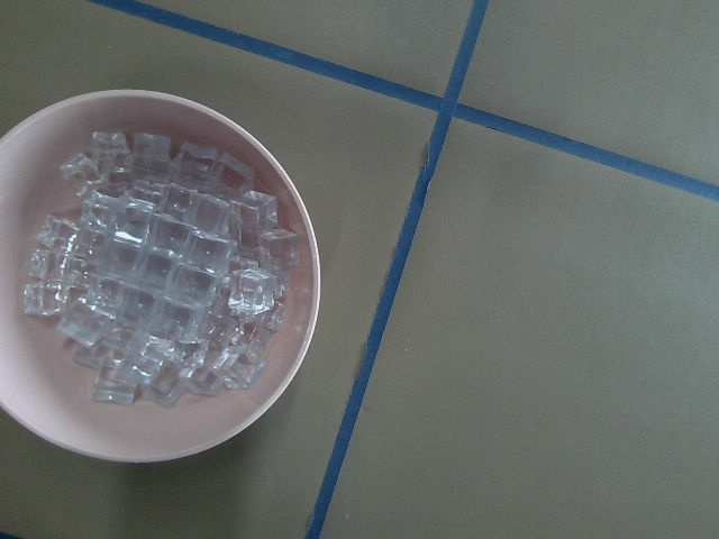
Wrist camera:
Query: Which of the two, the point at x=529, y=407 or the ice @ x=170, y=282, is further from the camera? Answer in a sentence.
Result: That's the point at x=529, y=407.
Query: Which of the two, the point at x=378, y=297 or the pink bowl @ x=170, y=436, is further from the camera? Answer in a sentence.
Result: That's the point at x=378, y=297.
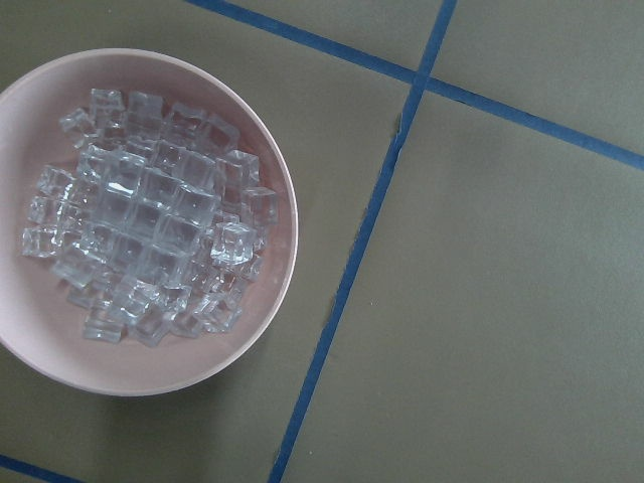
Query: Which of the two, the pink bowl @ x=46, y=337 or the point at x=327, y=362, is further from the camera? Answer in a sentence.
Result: That's the point at x=327, y=362.
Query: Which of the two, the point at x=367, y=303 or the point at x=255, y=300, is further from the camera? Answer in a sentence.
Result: That's the point at x=367, y=303.
